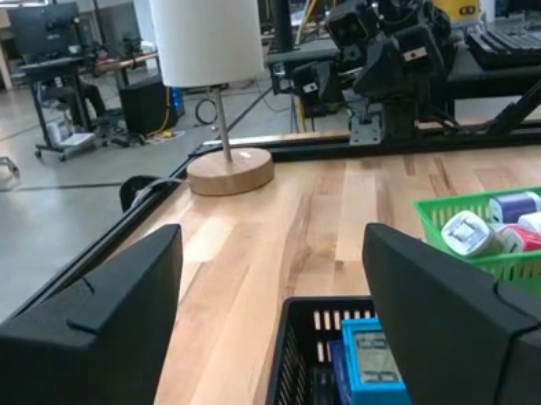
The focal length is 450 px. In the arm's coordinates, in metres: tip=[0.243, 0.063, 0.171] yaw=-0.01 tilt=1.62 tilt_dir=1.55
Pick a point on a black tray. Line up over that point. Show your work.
Black tray: at (368, 357)
Spot straight below the gripper: below the picture
Gap right in the picture ≈ 0.042 m
Gap up in the picture ≈ 0.110 m
Picture right, in the arm's axes = (cos(yaw), sin(yaw)) = (cos(-0.01), sin(-0.01)) = (1.000, -0.010)
Picture up, in the arm's axes = (-sin(yaw), cos(yaw)) = (0.010, 1.000)
Move = gap right * picture right + gap up * picture up = 0.042 * (1.000, -0.010) + 0.110 * (0.010, 1.000) = (0.043, 0.110) m
New position = tip + move = (0.243, 0.063) + (0.043, 0.110) = (0.286, 0.173) m
Distance to move = sqrt(0.043^2 + 0.110^2) = 0.118 m
Lined up already (within 0.02 m)? 0.118 >= 0.02, so no
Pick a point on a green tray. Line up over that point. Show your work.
Green tray: at (519, 225)
Spot straight below the gripper: below the picture
Gap right in the picture ≈ 0.191 m
Gap up in the picture ≈ 0.215 m
Picture right, in the arm's axes = (cos(yaw), sin(yaw)) = (cos(-0.01), sin(-0.01)) = (1.000, -0.010)
Picture up, in the arm's axes = (-sin(yaw), cos(yaw)) = (0.010, 1.000)
Move = gap right * picture right + gap up * picture up = 0.191 * (1.000, -0.010) + 0.215 * (0.010, 1.000) = (0.193, 0.213) m
New position = tip + move = (0.243, 0.063) + (0.193, 0.213) = (0.436, 0.276) m
Distance to move = sqrt(0.193^2 + 0.213^2) = 0.287 m
Lined up already (within 0.02 m)? 0.287 >= 0.02, so no
